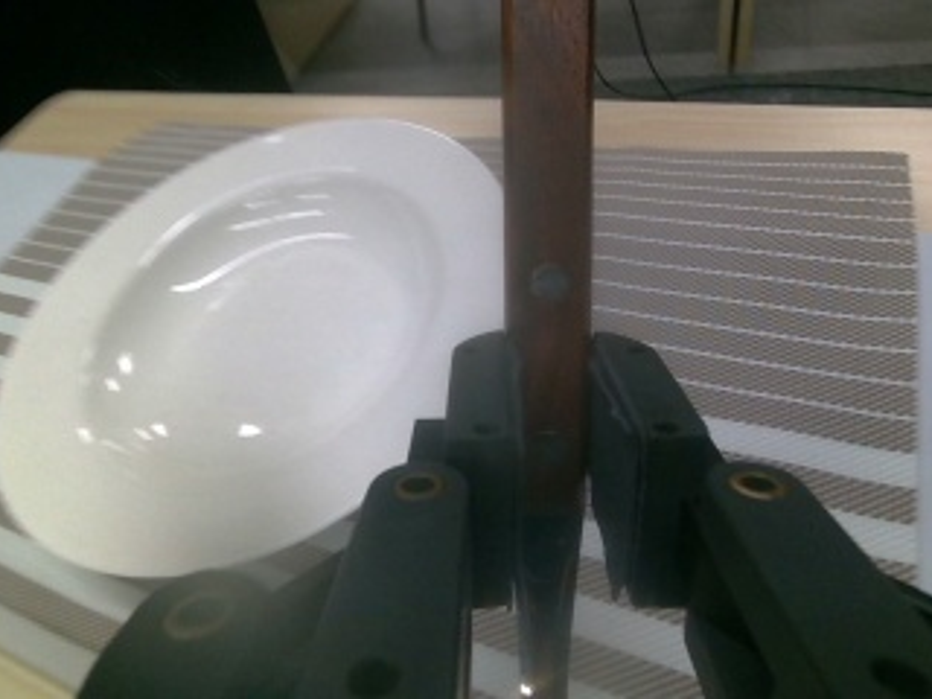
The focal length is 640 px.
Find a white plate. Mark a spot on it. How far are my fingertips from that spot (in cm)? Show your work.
Where the fingertips would meet: at (541, 385), depth ≈ 11.2 cm
White plate: at (228, 368), depth ≈ 26.3 cm
Forward = object depth - fingertip depth = 26.3 - 11.2 = 15.1 cm
Right of the fingertips ≈ -11.8 cm
Down from the fingertips ≈ 0.2 cm
Total distance = sqrt(forward^2 + right^2 + down^2) = sqrt(15.1^2 + (-11.8)^2 + 0.2^2) = 19.2 cm
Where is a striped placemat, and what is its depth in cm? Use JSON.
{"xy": [755, 246], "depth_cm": 24.6}
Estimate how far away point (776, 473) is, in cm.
7.0
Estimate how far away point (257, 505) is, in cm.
19.7
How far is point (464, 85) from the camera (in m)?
1.609
